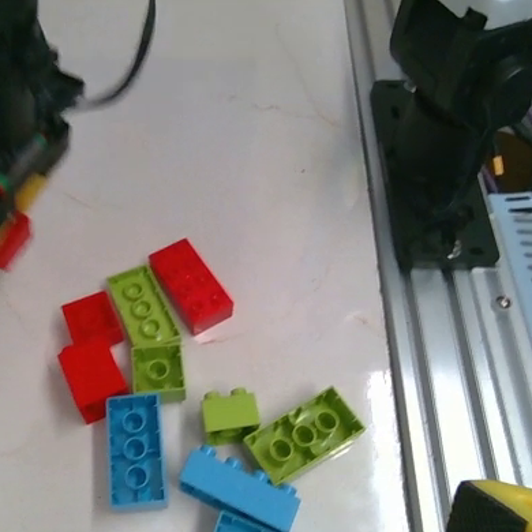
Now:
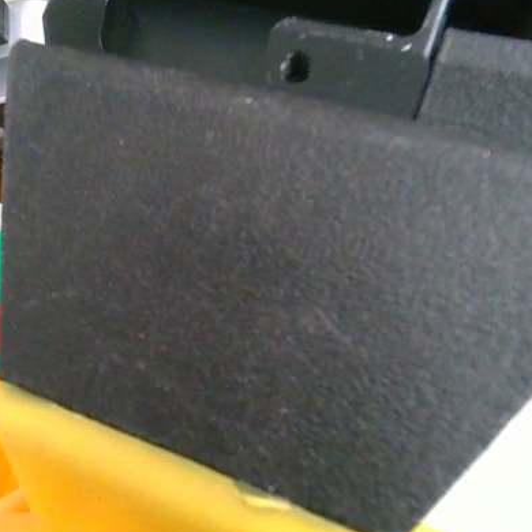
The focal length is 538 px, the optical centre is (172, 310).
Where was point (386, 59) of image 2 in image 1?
out of view
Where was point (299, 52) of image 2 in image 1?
out of view
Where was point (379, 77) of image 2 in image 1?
out of view
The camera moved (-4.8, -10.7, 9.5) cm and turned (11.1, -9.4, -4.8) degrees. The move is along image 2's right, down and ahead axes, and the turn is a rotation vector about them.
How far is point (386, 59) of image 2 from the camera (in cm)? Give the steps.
Same point in image 1: out of view, so can't triangulate
Depth ≈ 4.3 cm
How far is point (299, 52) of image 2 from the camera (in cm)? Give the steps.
Same point in image 1: out of view, so can't triangulate
Depth ≈ 4.6 cm
